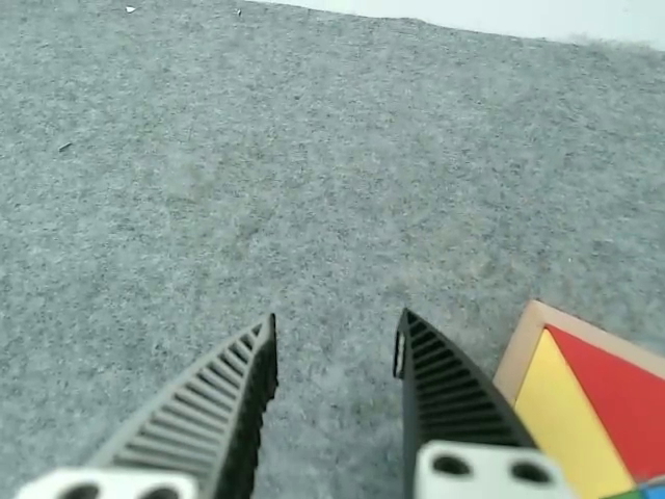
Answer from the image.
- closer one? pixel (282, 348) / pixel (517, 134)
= pixel (282, 348)
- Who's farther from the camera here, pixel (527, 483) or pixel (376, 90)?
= pixel (376, 90)
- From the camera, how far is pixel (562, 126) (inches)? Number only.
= 10.5
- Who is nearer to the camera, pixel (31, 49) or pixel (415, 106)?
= pixel (415, 106)
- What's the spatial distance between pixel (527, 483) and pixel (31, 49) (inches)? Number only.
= 15.9
